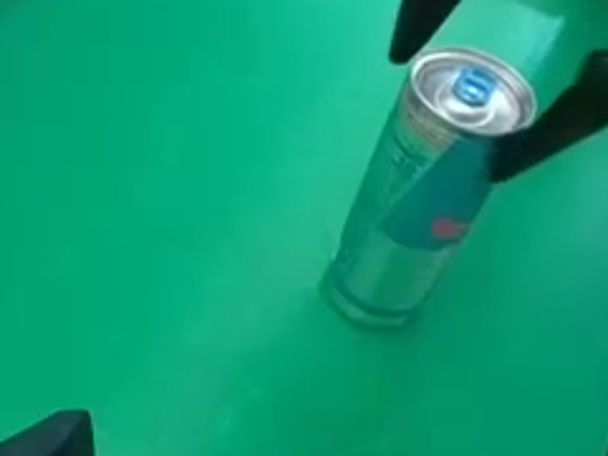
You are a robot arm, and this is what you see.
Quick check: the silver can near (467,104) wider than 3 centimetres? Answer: Yes
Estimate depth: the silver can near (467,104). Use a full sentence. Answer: The silver can near (467,104) sits 31.4 centimetres from the camera.
